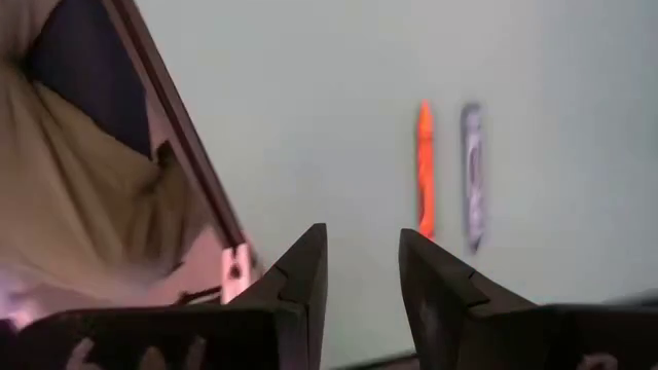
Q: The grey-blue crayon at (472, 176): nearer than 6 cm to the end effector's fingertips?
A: no
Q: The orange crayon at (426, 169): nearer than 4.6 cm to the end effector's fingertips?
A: no
